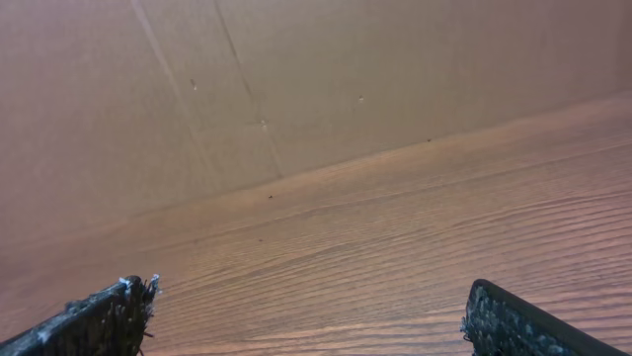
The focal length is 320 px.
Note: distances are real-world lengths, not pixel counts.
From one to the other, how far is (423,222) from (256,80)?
15.20 inches

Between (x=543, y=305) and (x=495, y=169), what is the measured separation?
0.235 m

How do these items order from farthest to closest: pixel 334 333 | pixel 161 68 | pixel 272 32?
pixel 161 68 → pixel 272 32 → pixel 334 333

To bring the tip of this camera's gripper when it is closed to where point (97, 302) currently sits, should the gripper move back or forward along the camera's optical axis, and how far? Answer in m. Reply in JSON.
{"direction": "back", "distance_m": 0.022}

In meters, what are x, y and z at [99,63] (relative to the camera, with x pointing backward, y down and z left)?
(-0.602, -0.214, 0.406)

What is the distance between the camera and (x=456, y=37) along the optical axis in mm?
528

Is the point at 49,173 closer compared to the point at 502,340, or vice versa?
the point at 502,340

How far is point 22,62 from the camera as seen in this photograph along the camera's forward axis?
2.019 ft

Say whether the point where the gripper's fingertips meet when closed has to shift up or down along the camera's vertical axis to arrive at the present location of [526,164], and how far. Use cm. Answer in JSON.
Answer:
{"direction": "up", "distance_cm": 5.1}

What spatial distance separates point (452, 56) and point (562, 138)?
210 millimetres

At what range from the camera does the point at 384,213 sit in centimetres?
44.5

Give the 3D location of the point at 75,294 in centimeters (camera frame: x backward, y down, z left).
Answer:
(-51.2, 19.0, 38.3)

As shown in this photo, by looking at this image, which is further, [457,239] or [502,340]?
[457,239]

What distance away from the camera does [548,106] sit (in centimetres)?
56.1

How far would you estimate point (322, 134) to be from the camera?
2.041 ft

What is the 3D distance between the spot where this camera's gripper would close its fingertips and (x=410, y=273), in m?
0.269

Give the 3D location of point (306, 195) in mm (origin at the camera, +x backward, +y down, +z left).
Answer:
(-563, 33, 12)

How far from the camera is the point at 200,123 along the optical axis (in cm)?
63.5

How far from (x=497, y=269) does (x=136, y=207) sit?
2.380ft

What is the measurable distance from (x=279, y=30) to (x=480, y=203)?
419mm

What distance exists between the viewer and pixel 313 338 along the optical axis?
11.89 inches

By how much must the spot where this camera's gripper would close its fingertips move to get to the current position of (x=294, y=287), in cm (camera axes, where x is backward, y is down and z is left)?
(-27.6, 9.3, 2.1)

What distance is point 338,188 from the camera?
55.0 centimetres

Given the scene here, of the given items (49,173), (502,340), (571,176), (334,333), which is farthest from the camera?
(49,173)

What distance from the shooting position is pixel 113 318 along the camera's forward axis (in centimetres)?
7.3

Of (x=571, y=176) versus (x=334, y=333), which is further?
(x=571, y=176)

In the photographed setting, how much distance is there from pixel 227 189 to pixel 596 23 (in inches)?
28.09
